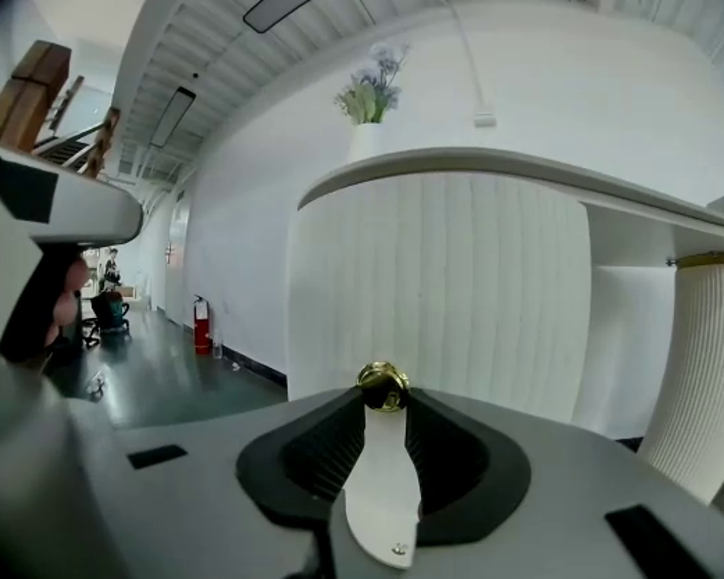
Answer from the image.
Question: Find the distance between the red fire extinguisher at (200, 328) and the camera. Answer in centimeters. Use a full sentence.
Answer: Seen from the camera, the red fire extinguisher at (200, 328) lies at a depth of 157.7 cm.

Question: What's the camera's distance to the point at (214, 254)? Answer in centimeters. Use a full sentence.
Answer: From the viewpoint of this photo, the point at (214, 254) is 166.2 cm away.

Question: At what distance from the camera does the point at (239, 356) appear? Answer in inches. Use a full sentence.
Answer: From the lens, the point at (239, 356) is about 57.0 in away.

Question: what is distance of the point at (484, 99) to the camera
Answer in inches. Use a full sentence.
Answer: The range from the camera to the point at (484, 99) is 24.8 in.

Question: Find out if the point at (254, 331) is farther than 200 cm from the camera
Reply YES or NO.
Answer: NO

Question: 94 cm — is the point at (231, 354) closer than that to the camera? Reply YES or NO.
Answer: NO

